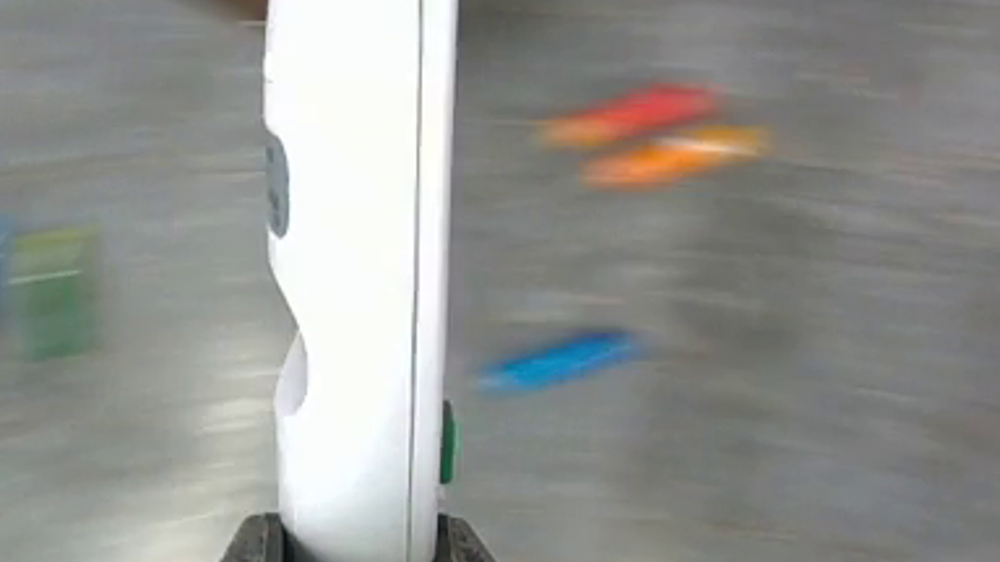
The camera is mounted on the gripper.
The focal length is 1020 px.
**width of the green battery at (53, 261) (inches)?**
1.1

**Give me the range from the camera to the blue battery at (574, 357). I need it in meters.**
0.316

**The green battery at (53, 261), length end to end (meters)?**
0.042

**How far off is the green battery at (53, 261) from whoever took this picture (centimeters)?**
34.1

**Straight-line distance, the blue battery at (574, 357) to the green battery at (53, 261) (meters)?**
0.175

